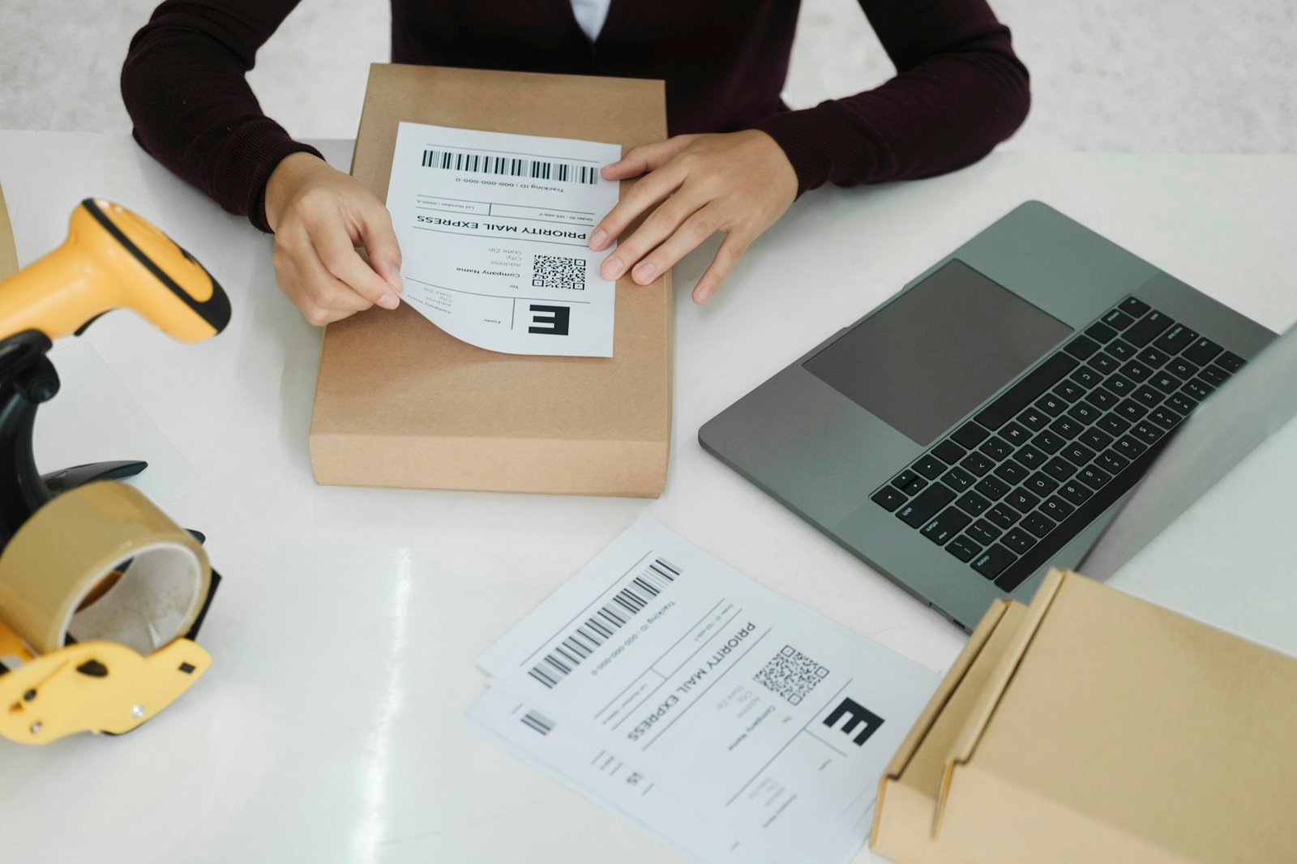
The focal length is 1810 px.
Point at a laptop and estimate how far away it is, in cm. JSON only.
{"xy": [994, 408], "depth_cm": 126.9}
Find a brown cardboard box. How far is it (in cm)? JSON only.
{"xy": [470, 387], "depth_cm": 119.0}
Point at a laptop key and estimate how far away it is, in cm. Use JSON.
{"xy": [1025, 392], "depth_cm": 128.2}
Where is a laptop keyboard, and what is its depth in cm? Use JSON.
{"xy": [1057, 442], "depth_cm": 124.6}
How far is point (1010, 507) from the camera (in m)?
1.205
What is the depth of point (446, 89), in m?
1.378
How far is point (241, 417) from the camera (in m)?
1.249
